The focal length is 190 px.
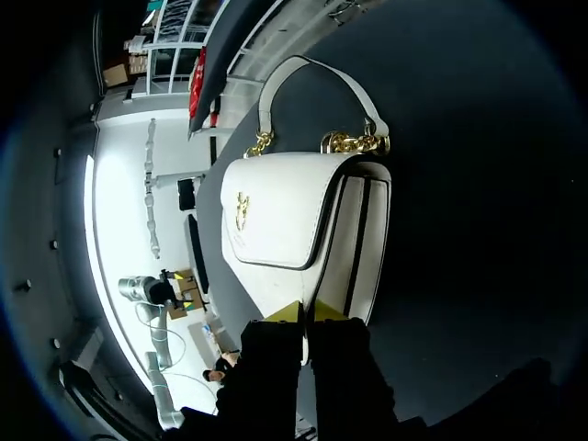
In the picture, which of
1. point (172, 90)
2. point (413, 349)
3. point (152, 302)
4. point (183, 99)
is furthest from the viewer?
point (183, 99)

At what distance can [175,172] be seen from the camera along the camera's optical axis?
103.51 inches

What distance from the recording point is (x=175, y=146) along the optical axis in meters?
2.592

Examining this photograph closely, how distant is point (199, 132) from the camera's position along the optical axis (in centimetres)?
106.6

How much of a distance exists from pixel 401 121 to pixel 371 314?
0.146 m

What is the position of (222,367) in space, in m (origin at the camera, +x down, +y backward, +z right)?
(2.184, -2.243, -1.272)

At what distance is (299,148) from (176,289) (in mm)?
2958

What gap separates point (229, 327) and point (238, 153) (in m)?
0.709

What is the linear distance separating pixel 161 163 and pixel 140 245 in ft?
4.493

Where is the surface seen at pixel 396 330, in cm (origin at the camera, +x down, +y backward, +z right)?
(8.0, -12.5, 7.2)

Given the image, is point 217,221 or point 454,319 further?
point 217,221

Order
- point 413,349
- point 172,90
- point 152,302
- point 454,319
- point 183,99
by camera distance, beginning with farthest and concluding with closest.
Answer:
point 183,99, point 172,90, point 152,302, point 413,349, point 454,319

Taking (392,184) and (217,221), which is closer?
(392,184)

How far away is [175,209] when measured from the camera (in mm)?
2576

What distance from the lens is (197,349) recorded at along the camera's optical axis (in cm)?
254.0

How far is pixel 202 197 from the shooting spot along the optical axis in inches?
26.86

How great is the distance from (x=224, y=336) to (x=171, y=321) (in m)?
0.955

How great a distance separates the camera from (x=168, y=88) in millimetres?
2117

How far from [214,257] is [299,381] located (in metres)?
0.504

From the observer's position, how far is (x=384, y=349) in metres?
0.134

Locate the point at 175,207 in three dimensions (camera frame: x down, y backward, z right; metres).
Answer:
(-0.325, -2.573, -2.048)

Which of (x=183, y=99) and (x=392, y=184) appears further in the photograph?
(x=183, y=99)

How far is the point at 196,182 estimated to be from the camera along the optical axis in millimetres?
1752
